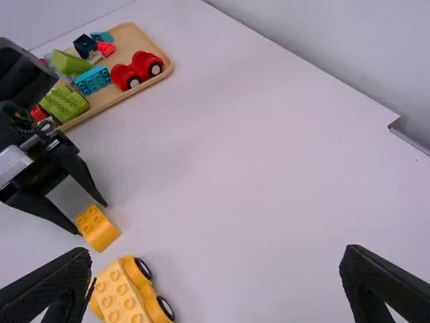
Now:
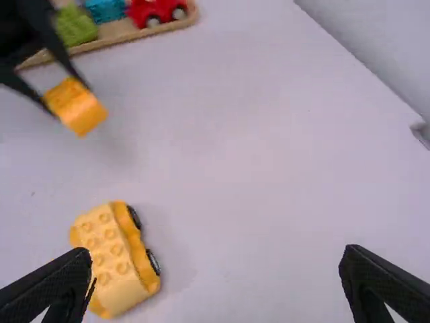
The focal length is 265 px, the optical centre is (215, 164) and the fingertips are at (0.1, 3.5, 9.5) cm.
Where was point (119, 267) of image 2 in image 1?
[134, 318]
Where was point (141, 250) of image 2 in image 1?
[153, 299]
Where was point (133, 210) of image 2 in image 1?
[141, 262]
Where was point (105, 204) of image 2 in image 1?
[114, 261]
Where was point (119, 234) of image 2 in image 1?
[130, 288]
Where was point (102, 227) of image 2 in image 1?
[114, 284]
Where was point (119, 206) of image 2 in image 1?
[127, 261]
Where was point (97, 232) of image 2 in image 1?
[109, 290]
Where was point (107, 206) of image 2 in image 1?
[116, 262]
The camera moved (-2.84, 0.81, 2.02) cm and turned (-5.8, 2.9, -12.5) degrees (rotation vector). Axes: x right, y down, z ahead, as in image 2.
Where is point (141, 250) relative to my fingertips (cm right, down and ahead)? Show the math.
In image 1: (153, 299)
Lens distortion: small
Corrected for the turn = (153, 299) rotated by (5.8, -2.9, 12.5) degrees = (117, 251)
Parallax in x = 117 - 141 = -24 px
Pixels from centre = 117 - 215 = -98 px
Depth = (focal length * move right - pixels from centre * move ahead) / parallax = (265 * (-2.84) - (-98) * 2.02) / (-24) = (-752.6 - (-197.96)) / (-24) = -554.64 / (-24) = 23.1 cm
Right of the camera = (x - centre x) * depth / focal length = (141 - 215) * 23.1 / 265 = -6.5 cm
Down from the camera = (y - centre y) * depth / focal length = (250 - 164) * 23.1 / 265 = 7.5 cm
From the fingertips = (right, down, depth) - fingertips = (-6.5, 7.5, 23.1) - (0.1, 3.5, 9.5) = (-6.6, 4.0, 13.6) cm
Between the fingers? no
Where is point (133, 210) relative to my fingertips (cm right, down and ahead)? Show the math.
In image 1: (141, 262)
Lens distortion: small
Corrected for the turn = (141, 262) rotated by (5.8, -2.9, 12.5) degrees = (112, 215)
Parallax in x = 112 - 133 = -21 px
Pixels from centre = 112 - 215 = -103 px
Depth = (focal length * move right - pixels from centre * move ahead) / parallax = (265 * (-2.84) - (-103) * 2.02) / (-21) = (-752.6 - (-208.06)) / (-21) = -544.54 / (-21) = 25.9 cm
Right of the camera = (x - centre x) * depth / focal length = (133 - 215) * 25.9 / 265 = -8.0 cm
Down from the camera = (y - centre y) * depth / focal length = (210 - 164) * 25.9 / 265 = 4.5 cm
From the fingertips = (right, down, depth) - fingertips = (-8.0, 4.5, 25.9) - (0.1, 3.5, 9.5) = (-8.1, 1.0, 16.4) cm
Between the fingers? no
